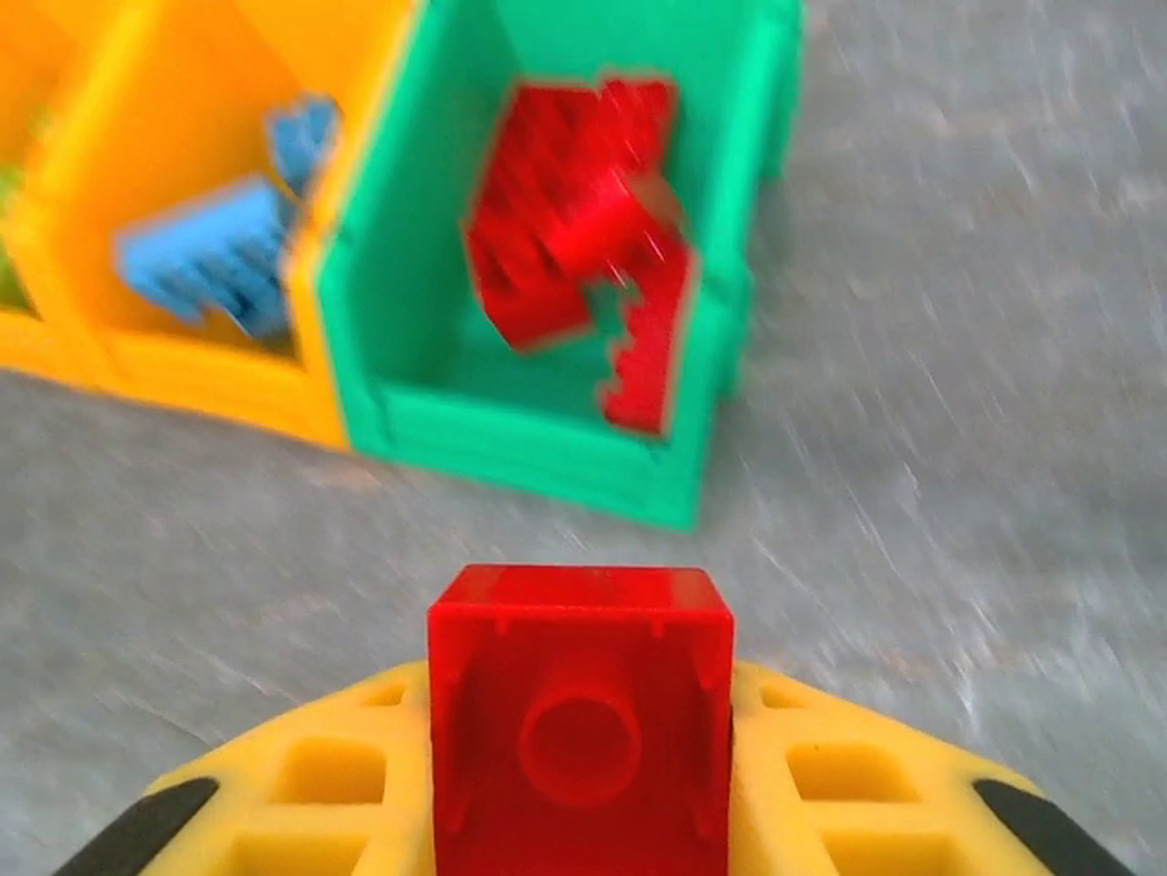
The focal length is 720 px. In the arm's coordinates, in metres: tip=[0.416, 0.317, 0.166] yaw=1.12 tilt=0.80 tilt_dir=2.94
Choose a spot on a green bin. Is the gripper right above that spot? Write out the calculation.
Green bin: at (529, 457)
Where the gripper would land: (593, 700)
Offset right in the picture: about -0.046 m
Offset up in the picture: about 0.065 m
Picture right, in the arm's axes = (cos(yaw), sin(yaw)) = (cos(1.12), sin(1.12)) = (0.436, 0.900)
Picture up, in the arm's axes = (-sin(yaw), cos(yaw)) = (-0.900, 0.436)
Move = offset right * picture right + offset up * picture up = -0.046 * (0.436, 0.900) + 0.065 * (-0.900, 0.436) = (-0.079, -0.013) m
Target = tip + move = (0.416, 0.317) + (-0.079, -0.013) = (0.337, 0.304) m
Length of the move = sqrt((-0.079)^2 + (-0.013)^2) = 0.080 m
Lined up (within 0.02 m)? 0.080 >= 0.02, so no
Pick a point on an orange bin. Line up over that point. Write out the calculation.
Orange bin: at (201, 375)
Where the gripper would land: (593, 700)
Offset right in the picture: about -0.171 m
Offset up in the picture: about 0.103 m
Picture right, in the arm's axes = (cos(yaw), sin(yaw)) = (cos(1.12), sin(1.12)) = (0.436, 0.900)
Picture up, in the arm's axes = (-sin(yaw), cos(yaw)) = (-0.900, 0.436)
Move = offset right * picture right + offset up * picture up = -0.171 * (0.436, 0.900) + 0.103 * (-0.900, 0.436) = (-0.167, -0.109) m
Target = tip + move = (0.416, 0.317) + (-0.167, -0.109) = (0.249, 0.208) m
Length of the move = sqrt((-0.167)^2 + (-0.109)^2) = 0.199 m
Lined up to begin with (within 0.02 m)? 0.199 >= 0.02, so no
